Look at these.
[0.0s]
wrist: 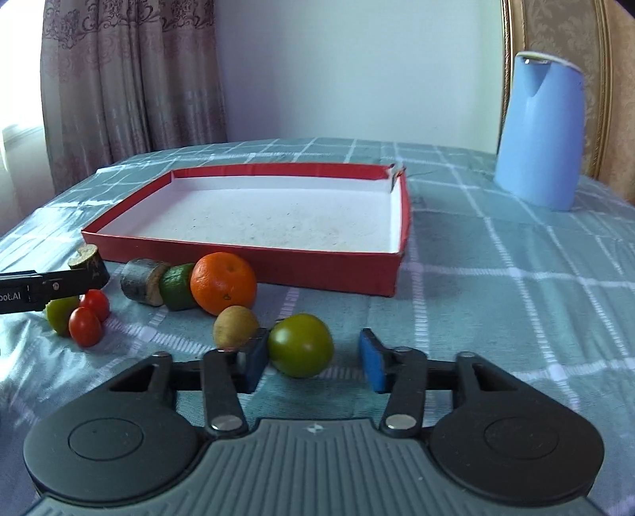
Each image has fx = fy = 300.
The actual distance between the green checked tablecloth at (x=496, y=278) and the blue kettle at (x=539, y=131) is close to 279 mm.
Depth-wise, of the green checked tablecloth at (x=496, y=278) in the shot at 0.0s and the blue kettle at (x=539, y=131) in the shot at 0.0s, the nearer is the green checked tablecloth.
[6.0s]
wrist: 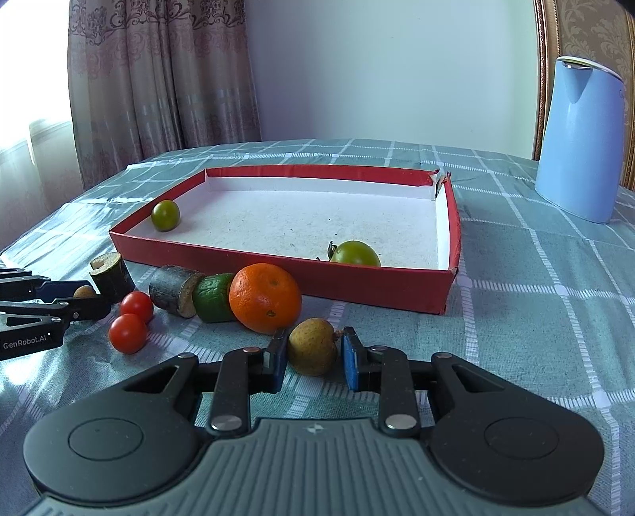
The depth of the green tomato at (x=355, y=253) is 192 mm.
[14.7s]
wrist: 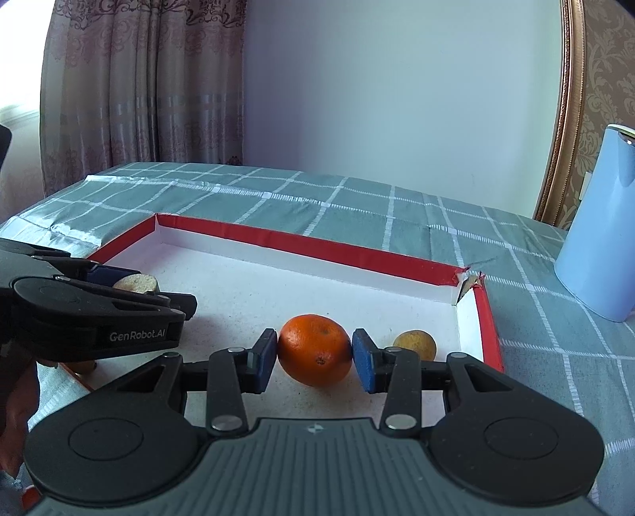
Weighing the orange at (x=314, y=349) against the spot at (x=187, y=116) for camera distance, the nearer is the orange at (x=314, y=349).
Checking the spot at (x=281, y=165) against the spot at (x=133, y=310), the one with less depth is the spot at (x=133, y=310).
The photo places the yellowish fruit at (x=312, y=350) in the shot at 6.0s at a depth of 127 mm.
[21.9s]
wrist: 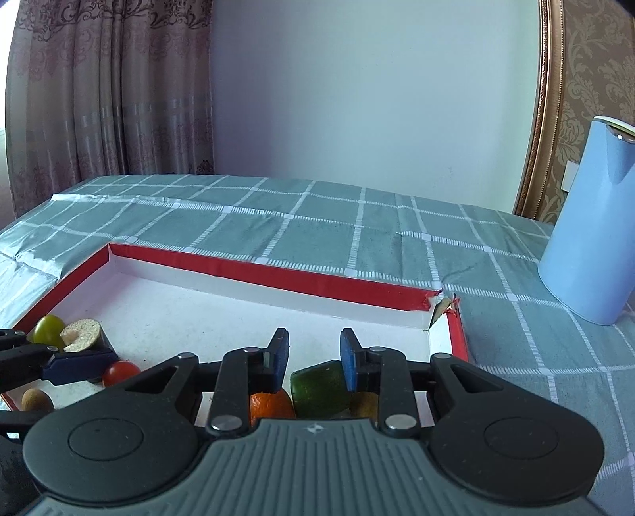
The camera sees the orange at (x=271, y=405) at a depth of 123 mm.
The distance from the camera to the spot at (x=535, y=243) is 391 mm.
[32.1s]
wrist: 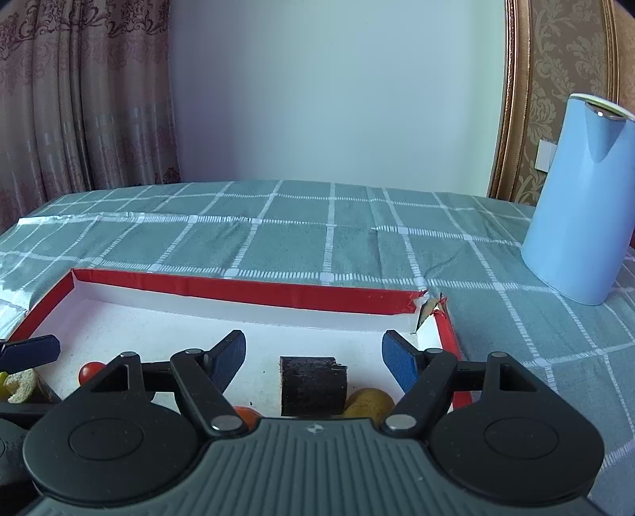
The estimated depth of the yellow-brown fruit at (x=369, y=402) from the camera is 141 mm.
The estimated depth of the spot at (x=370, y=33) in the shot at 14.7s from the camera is 800 mm.
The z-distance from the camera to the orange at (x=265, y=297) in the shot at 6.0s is 166 mm.
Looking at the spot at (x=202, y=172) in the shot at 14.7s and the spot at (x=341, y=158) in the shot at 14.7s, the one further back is the spot at (x=341, y=158) in the shot at 14.7s.
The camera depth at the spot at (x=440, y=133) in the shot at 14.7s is 858 mm.
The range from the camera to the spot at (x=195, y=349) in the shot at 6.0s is 174 mm.
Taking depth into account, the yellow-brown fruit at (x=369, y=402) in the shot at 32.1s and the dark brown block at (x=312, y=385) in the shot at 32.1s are 31 mm apart.
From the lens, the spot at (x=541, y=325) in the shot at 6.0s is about 159 mm away.
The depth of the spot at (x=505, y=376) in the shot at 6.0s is 135 mm.
